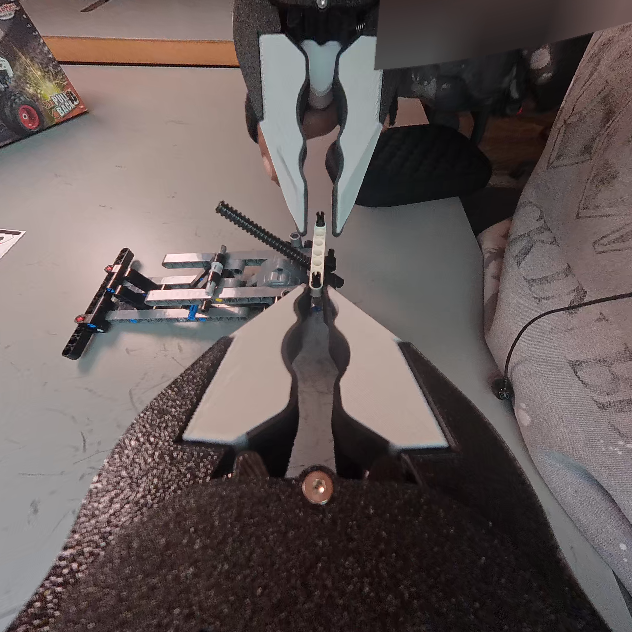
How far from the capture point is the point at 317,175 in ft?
1.034

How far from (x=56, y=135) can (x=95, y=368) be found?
37.2 cm

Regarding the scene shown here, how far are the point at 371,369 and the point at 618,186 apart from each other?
7.32 inches

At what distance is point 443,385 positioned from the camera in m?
0.079

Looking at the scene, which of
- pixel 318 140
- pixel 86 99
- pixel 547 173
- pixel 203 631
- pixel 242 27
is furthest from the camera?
pixel 86 99

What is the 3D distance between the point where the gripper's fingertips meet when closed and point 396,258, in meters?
0.129

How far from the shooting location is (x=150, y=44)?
45.1cm

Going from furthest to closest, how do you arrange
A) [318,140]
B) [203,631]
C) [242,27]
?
[318,140] > [242,27] > [203,631]

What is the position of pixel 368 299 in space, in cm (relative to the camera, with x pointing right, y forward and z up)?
(4.5, 22.5, 1.4)

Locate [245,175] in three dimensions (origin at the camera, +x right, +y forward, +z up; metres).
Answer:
(-0.083, 0.314, 0.166)

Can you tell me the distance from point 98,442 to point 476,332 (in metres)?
0.276

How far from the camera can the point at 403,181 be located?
27.7 centimetres

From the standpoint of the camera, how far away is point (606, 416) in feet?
0.468

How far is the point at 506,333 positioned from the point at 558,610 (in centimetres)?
17.9

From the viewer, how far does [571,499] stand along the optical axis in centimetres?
14.9

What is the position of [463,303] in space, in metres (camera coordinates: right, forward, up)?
(0.124, 0.223, 0.010)

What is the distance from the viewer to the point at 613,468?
0.136m

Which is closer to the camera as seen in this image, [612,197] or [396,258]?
[612,197]

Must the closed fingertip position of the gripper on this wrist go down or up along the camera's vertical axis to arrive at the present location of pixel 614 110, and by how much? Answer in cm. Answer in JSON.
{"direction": "up", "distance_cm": 10.2}

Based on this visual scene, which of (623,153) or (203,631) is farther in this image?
(623,153)

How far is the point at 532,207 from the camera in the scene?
198mm

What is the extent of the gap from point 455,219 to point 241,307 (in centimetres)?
23.6

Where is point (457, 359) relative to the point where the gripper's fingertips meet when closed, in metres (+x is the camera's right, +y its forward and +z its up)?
(0.105, 0.045, -0.047)

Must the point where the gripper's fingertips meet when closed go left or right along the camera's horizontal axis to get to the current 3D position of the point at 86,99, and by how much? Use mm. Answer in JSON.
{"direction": "left", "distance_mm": 353}

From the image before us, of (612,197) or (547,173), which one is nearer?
(612,197)

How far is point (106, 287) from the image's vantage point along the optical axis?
20.6 centimetres

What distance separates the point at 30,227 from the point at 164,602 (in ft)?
1.216
